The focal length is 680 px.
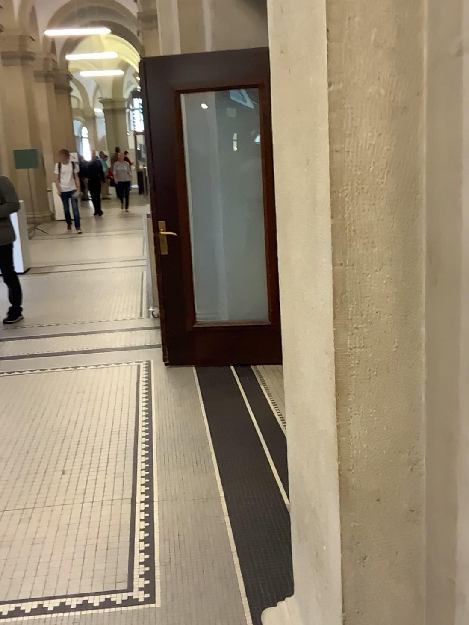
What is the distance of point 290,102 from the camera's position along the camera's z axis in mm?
1473

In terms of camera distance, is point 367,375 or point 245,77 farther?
point 245,77

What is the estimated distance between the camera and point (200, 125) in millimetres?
4874

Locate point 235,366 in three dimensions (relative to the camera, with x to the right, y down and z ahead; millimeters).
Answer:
(9, 385, 4952)

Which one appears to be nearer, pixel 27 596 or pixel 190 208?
pixel 27 596

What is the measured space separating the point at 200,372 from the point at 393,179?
12.2ft

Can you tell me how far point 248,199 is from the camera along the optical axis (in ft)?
15.9

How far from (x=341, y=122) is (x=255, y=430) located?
277cm

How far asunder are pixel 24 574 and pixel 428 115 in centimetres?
226

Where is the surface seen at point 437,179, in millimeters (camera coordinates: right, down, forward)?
(343, -224, 1162)

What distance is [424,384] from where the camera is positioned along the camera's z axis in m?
1.30

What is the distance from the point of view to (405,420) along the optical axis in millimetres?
1347

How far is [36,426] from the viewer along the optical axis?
4.01m

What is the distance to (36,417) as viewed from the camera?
13.6ft

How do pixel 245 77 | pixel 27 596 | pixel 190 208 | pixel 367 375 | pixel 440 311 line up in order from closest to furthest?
pixel 440 311, pixel 367 375, pixel 27 596, pixel 245 77, pixel 190 208

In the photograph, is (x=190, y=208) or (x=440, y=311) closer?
(x=440, y=311)

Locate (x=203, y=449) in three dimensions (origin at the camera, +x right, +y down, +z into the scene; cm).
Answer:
(-16, 72, 360)

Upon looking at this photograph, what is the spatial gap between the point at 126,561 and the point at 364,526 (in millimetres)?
1550

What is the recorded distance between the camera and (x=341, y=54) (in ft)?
3.84

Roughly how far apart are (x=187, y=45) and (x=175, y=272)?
1.62 metres

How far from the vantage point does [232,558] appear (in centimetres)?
264

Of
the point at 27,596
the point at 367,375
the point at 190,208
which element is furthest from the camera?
the point at 190,208

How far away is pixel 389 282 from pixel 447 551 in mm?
507
